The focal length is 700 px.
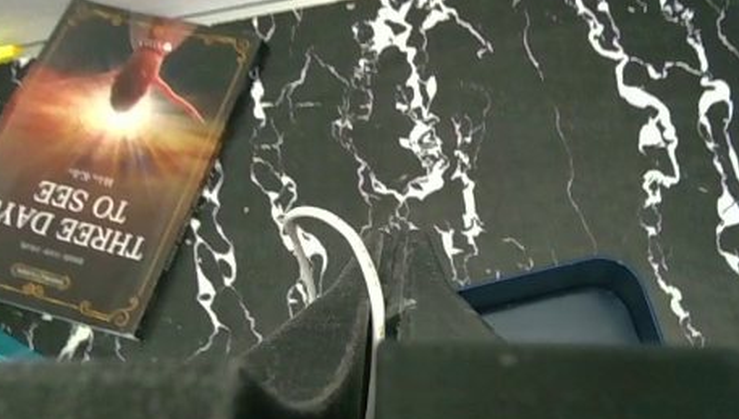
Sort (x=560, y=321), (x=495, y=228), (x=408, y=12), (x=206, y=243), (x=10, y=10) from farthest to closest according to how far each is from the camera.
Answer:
(x=10, y=10), (x=408, y=12), (x=206, y=243), (x=495, y=228), (x=560, y=321)

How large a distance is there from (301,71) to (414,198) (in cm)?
12.2

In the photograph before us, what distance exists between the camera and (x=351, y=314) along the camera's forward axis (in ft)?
0.32

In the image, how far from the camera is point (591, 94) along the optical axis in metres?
0.42

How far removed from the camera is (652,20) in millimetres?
431

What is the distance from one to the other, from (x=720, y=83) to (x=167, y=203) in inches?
13.61

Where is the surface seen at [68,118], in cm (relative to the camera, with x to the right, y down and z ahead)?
(-19.5, -6.0, 47.3)

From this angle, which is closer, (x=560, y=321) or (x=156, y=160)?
(x=560, y=321)

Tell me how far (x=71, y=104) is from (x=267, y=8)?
0.475ft

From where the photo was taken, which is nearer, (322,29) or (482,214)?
(482,214)

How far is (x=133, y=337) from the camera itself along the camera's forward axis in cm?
41.3

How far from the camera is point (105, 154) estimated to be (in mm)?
461

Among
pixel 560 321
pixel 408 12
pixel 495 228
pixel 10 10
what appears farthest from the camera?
pixel 10 10

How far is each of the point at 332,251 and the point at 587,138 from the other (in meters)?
0.17

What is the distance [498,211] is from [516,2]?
0.493 ft

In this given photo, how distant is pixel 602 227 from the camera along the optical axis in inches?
15.29

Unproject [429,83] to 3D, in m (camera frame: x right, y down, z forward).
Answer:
(0.039, -0.081, 0.446)

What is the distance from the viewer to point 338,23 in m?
0.48

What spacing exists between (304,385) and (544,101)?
1.257 feet

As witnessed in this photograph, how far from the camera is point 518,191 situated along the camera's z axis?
40.7cm

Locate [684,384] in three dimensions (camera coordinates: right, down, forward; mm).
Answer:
(15, 8, 32)

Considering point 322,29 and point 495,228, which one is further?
point 322,29

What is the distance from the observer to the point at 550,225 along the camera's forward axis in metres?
0.40
